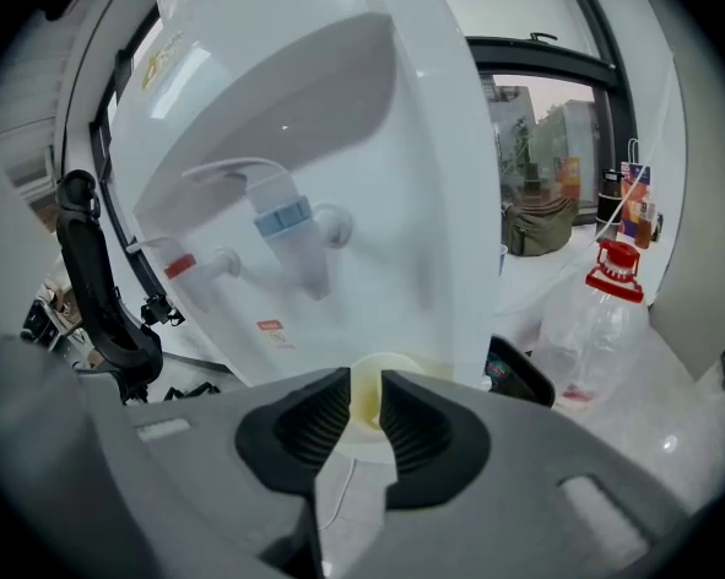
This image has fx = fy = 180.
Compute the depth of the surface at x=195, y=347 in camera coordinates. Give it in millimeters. 854 mm
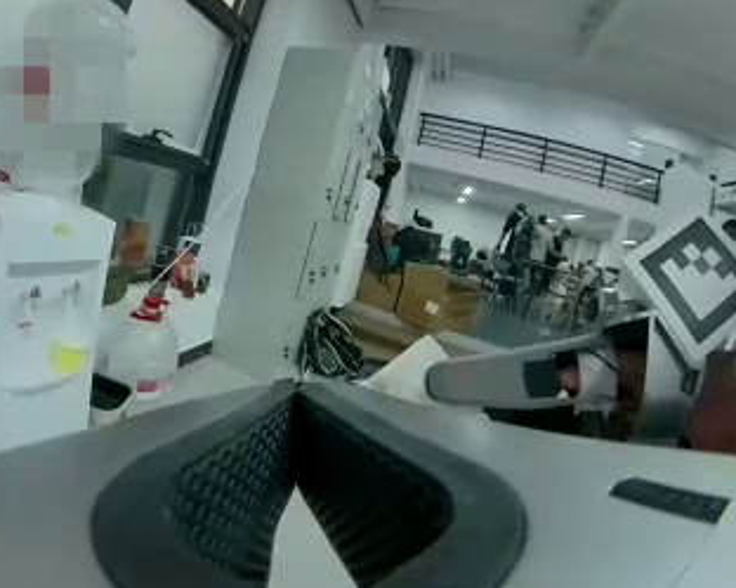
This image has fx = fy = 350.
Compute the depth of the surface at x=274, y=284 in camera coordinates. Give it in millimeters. 1901 mm
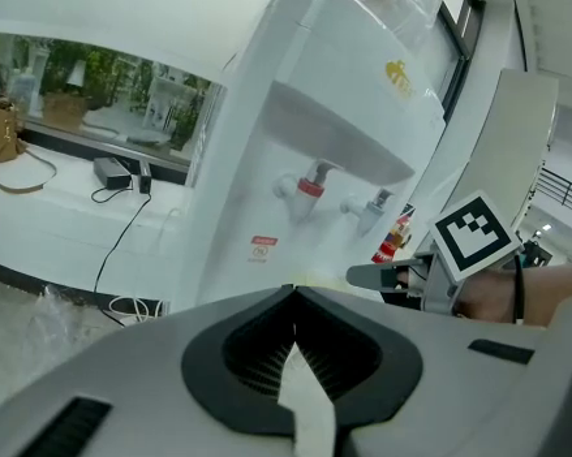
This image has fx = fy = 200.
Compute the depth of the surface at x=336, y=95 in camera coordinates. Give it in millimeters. 141 mm
